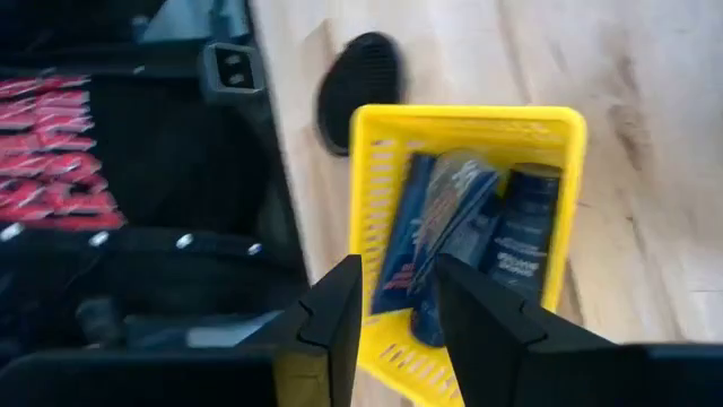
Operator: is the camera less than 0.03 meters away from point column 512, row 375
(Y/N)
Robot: N.
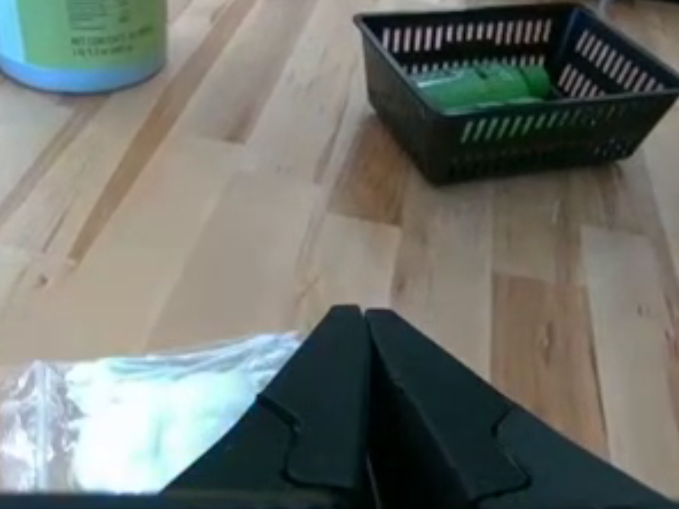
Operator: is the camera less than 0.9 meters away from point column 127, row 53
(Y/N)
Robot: Y.
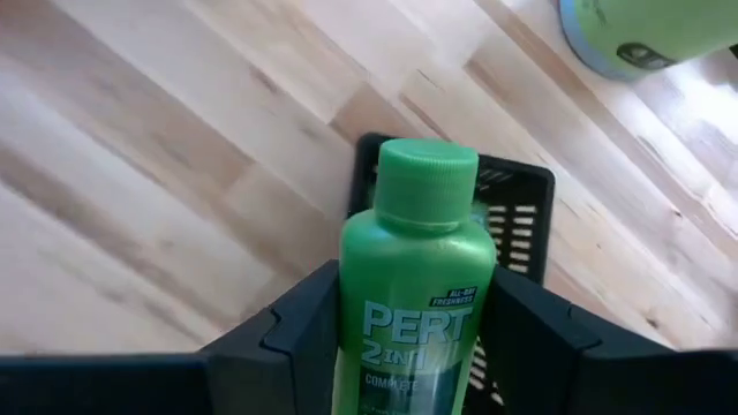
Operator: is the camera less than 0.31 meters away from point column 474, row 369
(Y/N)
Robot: Y.
